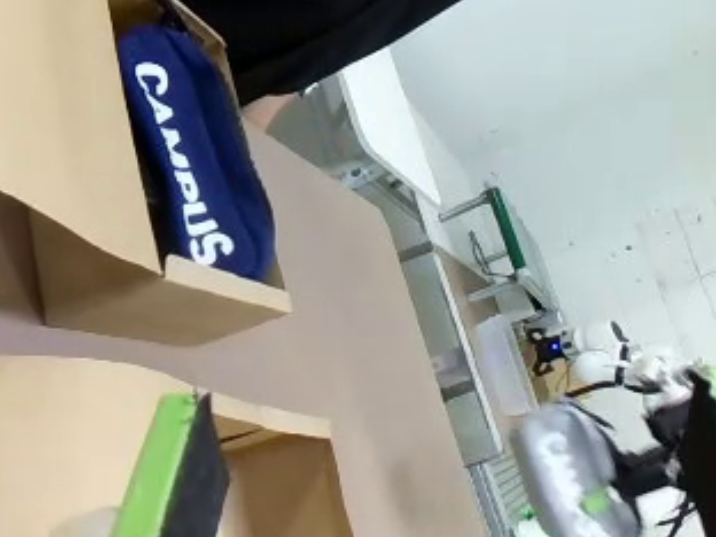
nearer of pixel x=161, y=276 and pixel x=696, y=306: Pixel x=161, y=276
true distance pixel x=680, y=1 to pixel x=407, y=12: 2.99 metres
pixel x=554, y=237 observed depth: 3.74 metres
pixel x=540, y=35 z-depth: 3.49 metres
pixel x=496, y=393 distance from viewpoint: 2.27 metres
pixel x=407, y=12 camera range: 0.84 metres
